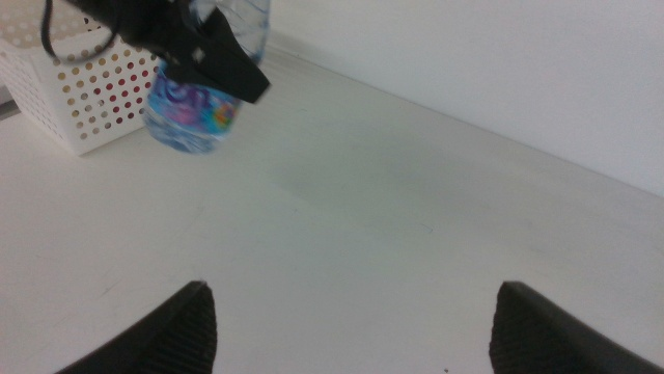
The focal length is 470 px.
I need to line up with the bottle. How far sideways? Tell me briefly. Should be 11.2 cm to the left.
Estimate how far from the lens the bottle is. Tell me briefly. Depth: 34.4 cm.
